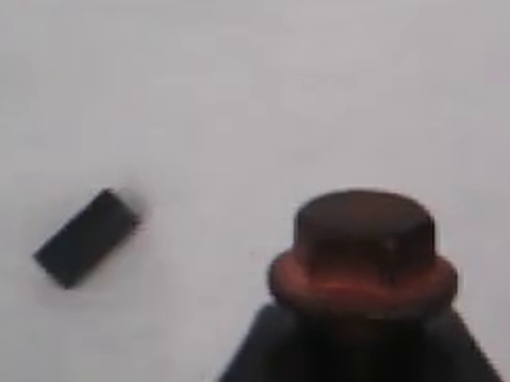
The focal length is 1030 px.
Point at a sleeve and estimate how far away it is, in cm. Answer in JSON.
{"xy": [89, 238], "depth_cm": 32.2}
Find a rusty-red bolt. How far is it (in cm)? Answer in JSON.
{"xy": [362, 257], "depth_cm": 9.9}
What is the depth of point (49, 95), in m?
0.357
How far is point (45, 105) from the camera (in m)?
0.356
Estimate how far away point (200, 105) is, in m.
0.347
